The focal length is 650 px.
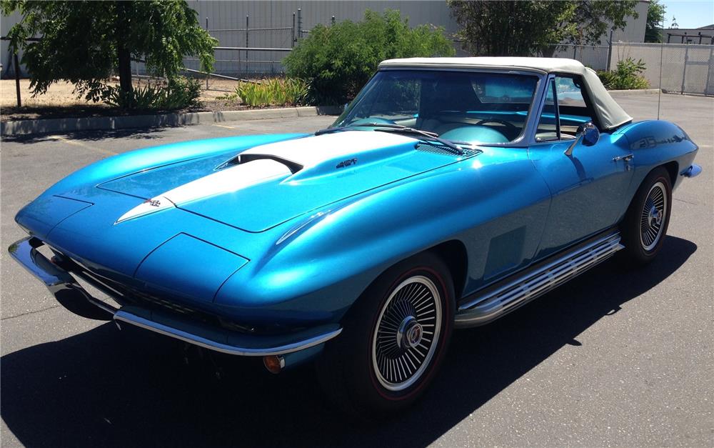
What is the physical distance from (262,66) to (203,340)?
19.6 metres

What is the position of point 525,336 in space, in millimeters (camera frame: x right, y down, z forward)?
(953, 639, 3688)

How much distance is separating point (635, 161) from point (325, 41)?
452 inches

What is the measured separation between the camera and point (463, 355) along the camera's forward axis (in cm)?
345

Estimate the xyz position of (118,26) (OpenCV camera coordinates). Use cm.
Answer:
(-429, -356, 1173)

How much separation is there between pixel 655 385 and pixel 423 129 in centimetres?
183

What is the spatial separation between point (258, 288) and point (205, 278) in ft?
0.68

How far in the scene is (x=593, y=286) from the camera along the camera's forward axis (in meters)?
4.50

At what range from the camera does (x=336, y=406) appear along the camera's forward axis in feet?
8.67

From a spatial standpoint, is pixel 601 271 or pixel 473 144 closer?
pixel 473 144

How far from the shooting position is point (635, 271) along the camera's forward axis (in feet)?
15.6

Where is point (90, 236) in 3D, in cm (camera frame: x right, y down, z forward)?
(-111, 5, 271)

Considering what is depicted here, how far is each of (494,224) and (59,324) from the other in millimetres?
2469

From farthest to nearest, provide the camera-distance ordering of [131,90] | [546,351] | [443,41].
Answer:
1. [443,41]
2. [131,90]
3. [546,351]

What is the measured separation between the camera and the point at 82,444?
102 inches

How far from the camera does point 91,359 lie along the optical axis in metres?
3.29

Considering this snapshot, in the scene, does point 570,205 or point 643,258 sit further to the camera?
point 643,258

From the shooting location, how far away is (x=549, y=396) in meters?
3.06

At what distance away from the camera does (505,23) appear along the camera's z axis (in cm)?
2011

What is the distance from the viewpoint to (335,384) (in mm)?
2562

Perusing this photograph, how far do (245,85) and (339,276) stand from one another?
1286 cm

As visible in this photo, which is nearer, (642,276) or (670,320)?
(670,320)

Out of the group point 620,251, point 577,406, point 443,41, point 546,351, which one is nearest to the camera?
point 577,406
